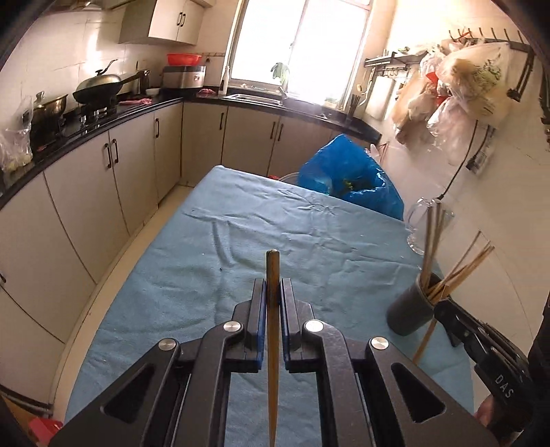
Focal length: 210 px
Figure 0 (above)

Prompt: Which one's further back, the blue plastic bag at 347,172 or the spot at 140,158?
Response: the spot at 140,158

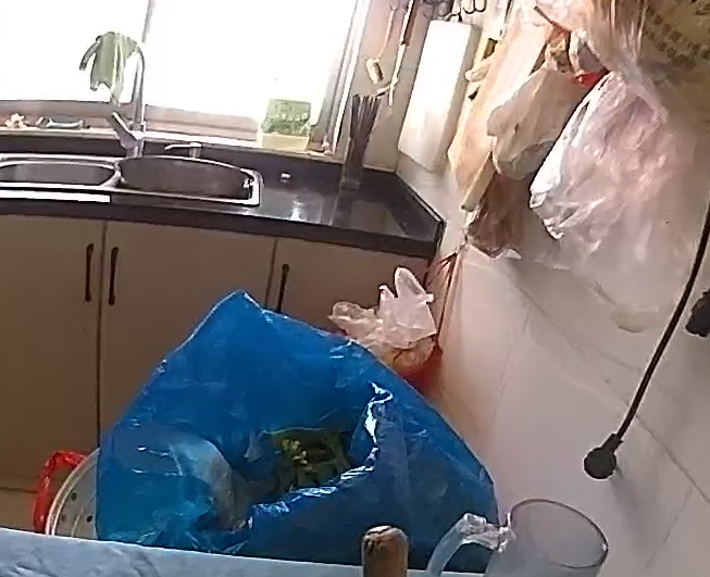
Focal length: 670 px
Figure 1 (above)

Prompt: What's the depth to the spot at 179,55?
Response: 185.4cm

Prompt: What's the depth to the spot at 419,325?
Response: 124.6cm

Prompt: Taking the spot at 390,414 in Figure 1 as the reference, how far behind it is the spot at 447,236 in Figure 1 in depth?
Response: 68.1cm

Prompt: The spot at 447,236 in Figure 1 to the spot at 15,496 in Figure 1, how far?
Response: 124.3cm

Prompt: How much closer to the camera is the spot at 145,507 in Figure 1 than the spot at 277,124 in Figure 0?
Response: 61.8cm

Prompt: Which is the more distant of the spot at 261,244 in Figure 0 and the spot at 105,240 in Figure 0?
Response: the spot at 105,240 in Figure 0

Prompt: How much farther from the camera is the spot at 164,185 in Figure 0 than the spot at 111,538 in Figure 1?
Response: 76.5cm

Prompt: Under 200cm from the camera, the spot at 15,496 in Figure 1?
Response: yes

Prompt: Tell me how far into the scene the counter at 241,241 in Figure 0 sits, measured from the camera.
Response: 38.8cm

